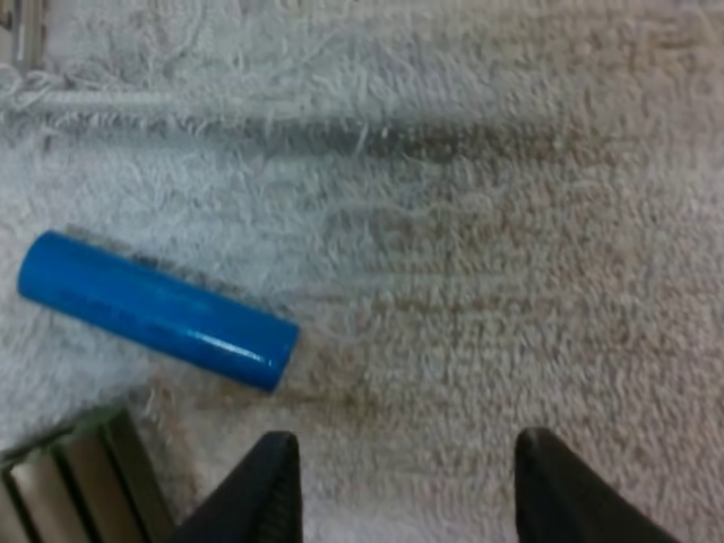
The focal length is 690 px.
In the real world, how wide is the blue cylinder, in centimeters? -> 1.7 cm
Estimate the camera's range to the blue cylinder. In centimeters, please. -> 16.2 cm
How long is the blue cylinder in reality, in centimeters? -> 6.5 cm
